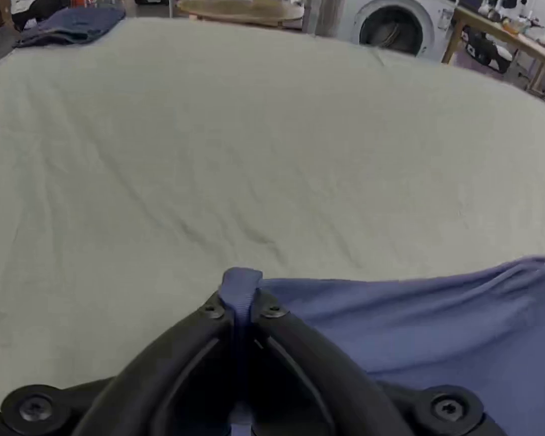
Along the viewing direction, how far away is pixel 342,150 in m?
~0.397 m.
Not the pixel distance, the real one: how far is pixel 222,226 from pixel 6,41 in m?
~3.637 m.
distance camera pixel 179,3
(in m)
~1.262 m.
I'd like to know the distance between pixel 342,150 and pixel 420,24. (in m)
~1.252 m.
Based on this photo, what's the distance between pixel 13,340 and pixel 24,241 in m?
~0.105 m.
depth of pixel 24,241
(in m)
~0.222 m.
